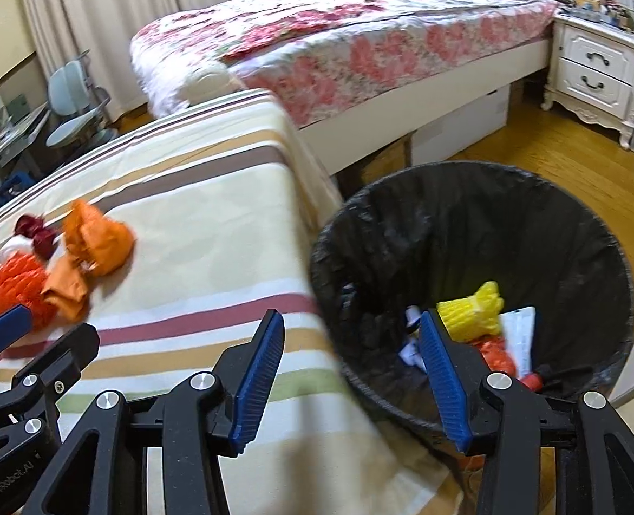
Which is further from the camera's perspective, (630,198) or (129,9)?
(129,9)

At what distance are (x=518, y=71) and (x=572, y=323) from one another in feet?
4.487

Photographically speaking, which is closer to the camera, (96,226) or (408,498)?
(408,498)

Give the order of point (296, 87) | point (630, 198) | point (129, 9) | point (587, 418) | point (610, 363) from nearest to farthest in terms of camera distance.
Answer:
point (587, 418) → point (610, 363) → point (296, 87) → point (630, 198) → point (129, 9)

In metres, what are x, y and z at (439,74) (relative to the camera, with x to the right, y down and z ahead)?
(0.366, -0.558, 0.858)

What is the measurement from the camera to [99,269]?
18.4 cm

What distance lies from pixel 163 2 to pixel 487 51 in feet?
8.235

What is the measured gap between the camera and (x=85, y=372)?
0.152 m

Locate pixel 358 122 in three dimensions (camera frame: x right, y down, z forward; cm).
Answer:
(10.4, -35.2, 81.4)

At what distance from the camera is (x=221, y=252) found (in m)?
0.195

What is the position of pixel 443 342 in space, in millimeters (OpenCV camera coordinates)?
(39, 27, 96)

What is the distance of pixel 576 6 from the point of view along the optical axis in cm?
93.7

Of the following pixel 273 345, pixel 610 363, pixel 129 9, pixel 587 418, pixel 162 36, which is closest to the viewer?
pixel 587 418

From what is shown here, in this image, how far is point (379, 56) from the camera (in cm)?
71.0

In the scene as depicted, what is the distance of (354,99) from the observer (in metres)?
0.758

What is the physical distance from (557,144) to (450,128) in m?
0.593

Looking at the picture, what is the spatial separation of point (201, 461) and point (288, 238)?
0.497 feet

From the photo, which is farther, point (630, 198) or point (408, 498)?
point (630, 198)

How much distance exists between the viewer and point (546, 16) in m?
0.945

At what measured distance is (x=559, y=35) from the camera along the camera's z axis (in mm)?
1003

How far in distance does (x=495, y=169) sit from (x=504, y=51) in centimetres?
110.3

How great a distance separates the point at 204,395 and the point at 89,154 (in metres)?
0.468

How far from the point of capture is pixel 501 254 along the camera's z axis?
311 mm
